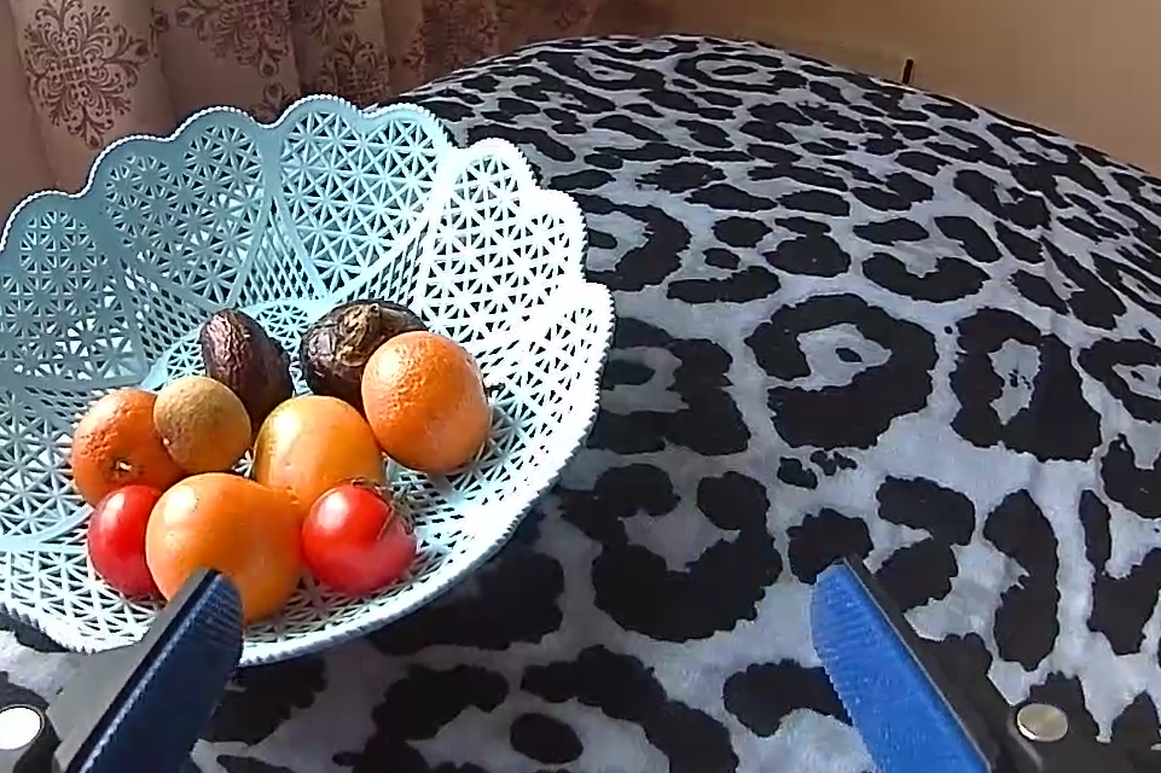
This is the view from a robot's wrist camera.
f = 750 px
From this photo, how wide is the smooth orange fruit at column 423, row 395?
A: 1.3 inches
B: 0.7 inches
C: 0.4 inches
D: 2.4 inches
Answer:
A: 1.3 inches
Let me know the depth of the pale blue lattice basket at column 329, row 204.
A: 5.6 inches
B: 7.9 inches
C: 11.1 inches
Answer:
C: 11.1 inches
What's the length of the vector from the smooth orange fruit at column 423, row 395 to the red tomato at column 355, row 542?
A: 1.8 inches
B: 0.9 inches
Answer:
A: 1.8 inches
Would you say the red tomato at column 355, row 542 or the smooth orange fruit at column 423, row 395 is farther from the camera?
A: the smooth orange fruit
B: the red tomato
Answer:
A: the smooth orange fruit
